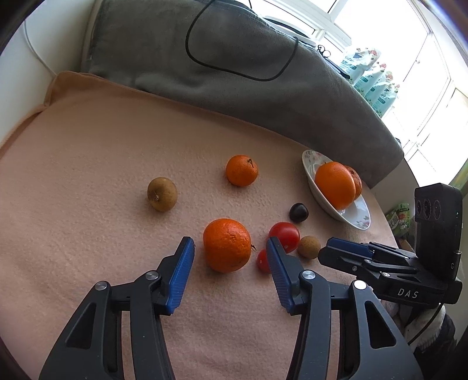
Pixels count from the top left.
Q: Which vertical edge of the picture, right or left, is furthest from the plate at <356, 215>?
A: Left
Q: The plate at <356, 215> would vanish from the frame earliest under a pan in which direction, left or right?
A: Left
